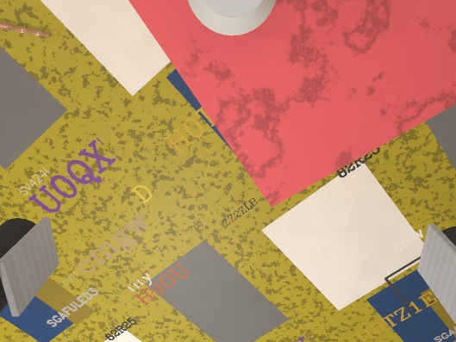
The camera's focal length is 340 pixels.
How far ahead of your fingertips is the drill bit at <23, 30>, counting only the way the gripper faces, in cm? Looks like 19.6 centimeters.
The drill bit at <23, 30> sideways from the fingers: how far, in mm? 165 millimeters to the left to line up with the drill bit at <23, 30>.
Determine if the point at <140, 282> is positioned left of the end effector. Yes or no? yes
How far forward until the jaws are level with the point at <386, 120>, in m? Close to 0.211 meters.
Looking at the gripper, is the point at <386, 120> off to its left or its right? Right.
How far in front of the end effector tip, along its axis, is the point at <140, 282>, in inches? Roughly 8.0 inches.
